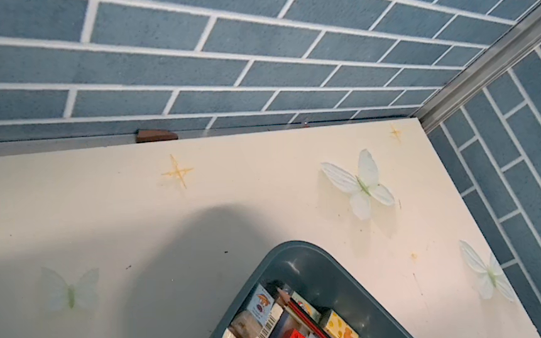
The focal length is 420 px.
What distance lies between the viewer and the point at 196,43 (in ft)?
1.156

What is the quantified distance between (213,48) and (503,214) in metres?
0.535

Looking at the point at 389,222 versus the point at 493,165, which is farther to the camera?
the point at 493,165

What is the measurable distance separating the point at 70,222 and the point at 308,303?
21.4cm

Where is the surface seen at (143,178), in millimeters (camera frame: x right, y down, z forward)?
(-116, 11, 381)

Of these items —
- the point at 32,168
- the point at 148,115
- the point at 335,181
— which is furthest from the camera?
the point at 335,181

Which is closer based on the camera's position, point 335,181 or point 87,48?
point 87,48

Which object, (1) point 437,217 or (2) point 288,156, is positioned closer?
(2) point 288,156

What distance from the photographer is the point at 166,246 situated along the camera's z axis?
35.8 centimetres

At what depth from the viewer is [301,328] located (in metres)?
0.359

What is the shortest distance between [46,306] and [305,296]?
212 mm

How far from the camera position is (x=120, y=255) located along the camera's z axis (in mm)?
334

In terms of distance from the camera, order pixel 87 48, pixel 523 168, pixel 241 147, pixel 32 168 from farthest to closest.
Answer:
pixel 523 168, pixel 241 147, pixel 32 168, pixel 87 48

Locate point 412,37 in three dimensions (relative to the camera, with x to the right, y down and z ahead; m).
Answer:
(0.162, -0.137, 0.510)

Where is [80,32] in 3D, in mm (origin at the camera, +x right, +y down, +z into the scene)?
(-126, -82, 288)

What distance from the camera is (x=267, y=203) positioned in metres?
0.442

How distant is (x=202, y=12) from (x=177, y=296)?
20.9 centimetres

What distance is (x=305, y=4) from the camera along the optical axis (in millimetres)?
376

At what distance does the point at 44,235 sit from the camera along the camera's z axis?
313 mm

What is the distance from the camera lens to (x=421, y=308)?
1.612 feet

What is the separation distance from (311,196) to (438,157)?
30.2cm

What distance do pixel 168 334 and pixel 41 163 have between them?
0.541ft

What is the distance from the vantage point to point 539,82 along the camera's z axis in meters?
0.618
